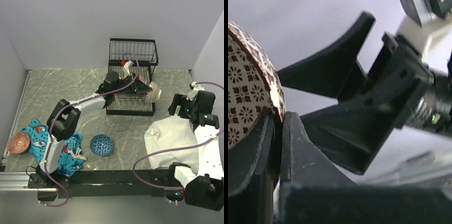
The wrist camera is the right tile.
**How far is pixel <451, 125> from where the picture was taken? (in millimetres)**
331 millimetres

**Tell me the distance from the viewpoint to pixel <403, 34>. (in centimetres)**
31.2 centimetres

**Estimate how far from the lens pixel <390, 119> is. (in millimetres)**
267 millimetres

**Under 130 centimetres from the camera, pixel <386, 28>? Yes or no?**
yes

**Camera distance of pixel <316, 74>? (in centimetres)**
35.2 centimetres

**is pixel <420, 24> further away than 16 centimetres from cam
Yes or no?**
yes

